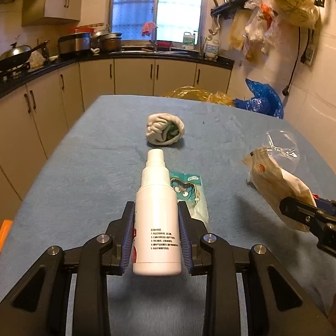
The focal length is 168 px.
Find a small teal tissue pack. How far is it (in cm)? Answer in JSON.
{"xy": [189, 191], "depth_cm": 18.9}
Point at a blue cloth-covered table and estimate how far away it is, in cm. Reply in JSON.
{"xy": [92, 172], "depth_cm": 22.4}
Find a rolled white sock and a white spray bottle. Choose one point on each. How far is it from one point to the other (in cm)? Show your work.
Rolled white sock: pixel (164, 128), depth ≈ 27.0 cm
White spray bottle: pixel (157, 216), depth ≈ 9.8 cm
Difference in the image plane ≈ 8.8 cm
Depth difference = 27.0 − 9.8 = 17.2 cm
Total distance = √(difference in the image plane² + depth difference²) = √(8.8² + 17.2²) = 19.3 cm
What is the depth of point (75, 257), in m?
0.07
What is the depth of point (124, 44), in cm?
165.8
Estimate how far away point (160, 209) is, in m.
0.10
